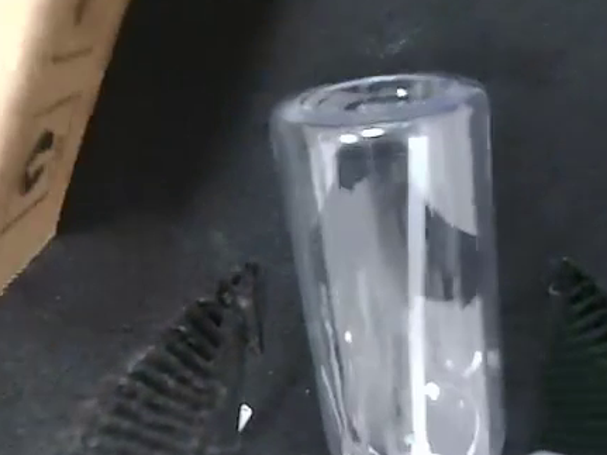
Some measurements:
the spot at pixel [30, 193] depth value: 4.6 in.
the spot at pixel [55, 17] depth value: 3.6 in.
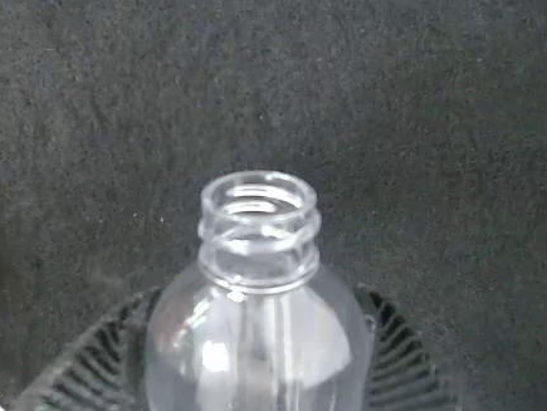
the open bottle at [257, 380] depth value: 4.0 in.
the spot at pixel [165, 283] depth value: 7.1 in.
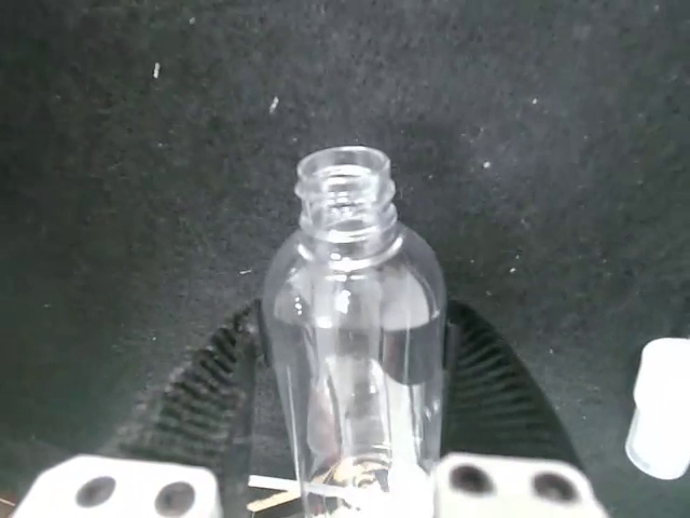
the spot at pixel [72, 98] depth value: 4.8 in.
the spot at pixel [105, 288] depth value: 5.7 in.
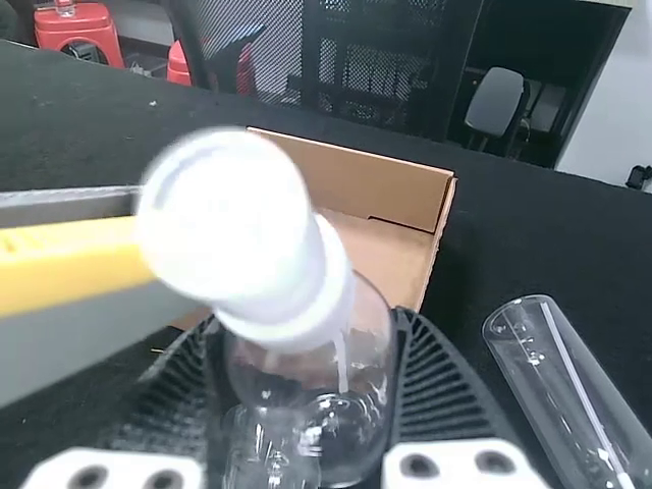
the held bottle at [336, 409] depth value: 4.2 in.
the spot at pixel [420, 427] depth value: 3.4 in.
